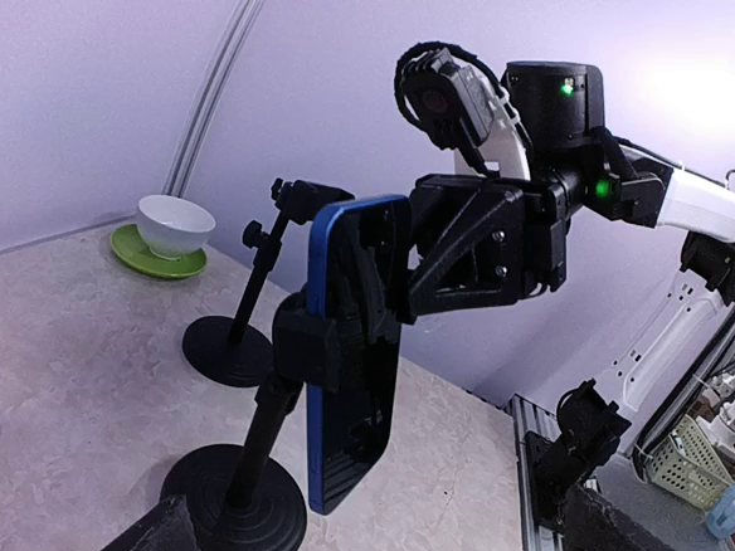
**Question:** Tell me how to nudge the arm so it's aiming right at the blue-edged black phone at (360, 238). Answer in centimeters.
**Answer:** 1 cm left, 4 cm up

**Question:** How far must the end effector move forward until its tips are level with the blue-edged black phone at (360, 238), in centimeters?
**Answer:** 10 cm

